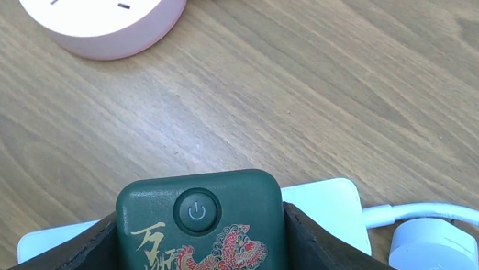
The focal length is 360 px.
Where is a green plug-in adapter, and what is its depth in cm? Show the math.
Position in the image: (204, 257)
Edge pixels: (121, 268), (288, 253)
Apparent span = √((288 - 121)² + (268 - 253)²) = 168 px
Real span ≈ 5.3 cm
Distance = focal length × real span / apparent span = 360 × 5.3 / 168 = 11.4 cm
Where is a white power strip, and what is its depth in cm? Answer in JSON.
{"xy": [330, 201], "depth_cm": 17.2}
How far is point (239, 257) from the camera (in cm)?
11.3
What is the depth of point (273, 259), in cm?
11.3
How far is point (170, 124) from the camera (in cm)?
21.5
